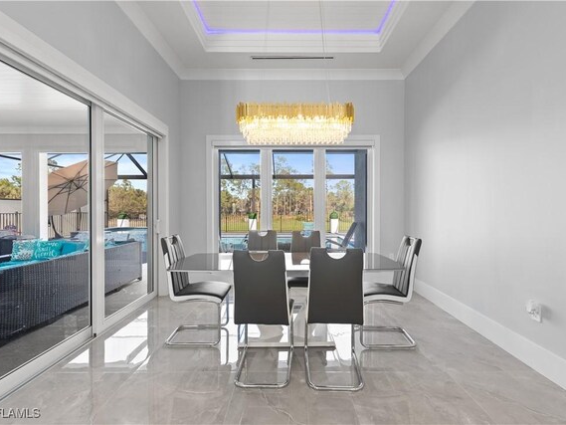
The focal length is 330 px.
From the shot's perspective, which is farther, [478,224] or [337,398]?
[478,224]

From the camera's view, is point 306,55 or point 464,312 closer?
point 464,312

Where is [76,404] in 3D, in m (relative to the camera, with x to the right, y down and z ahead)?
(-1.24, 1.15, 2.01)

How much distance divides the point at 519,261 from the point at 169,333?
308 centimetres

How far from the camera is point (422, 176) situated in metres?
4.40

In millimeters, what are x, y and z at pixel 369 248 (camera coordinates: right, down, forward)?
(1373, 568, 5232)

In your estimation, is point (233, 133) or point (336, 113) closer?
point (336, 113)

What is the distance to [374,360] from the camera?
2551 mm

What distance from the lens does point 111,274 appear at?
3.44 meters

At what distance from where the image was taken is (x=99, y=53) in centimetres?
286

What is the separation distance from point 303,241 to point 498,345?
2125 millimetres

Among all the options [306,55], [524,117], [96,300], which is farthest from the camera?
[306,55]

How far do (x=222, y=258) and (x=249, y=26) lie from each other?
2978 mm

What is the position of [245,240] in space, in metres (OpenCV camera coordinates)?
(-0.60, 0.44, 5.29)

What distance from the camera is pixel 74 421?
1.85 metres

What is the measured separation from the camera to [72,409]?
1961 mm

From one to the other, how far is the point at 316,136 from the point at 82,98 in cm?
219

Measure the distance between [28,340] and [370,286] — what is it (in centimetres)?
273

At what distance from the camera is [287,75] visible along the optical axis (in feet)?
16.3

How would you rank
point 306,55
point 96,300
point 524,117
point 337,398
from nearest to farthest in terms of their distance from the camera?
1. point 337,398
2. point 524,117
3. point 96,300
4. point 306,55

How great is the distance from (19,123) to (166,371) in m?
1.98

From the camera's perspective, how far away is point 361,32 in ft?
14.2

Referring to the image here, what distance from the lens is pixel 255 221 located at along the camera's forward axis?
5.19 m
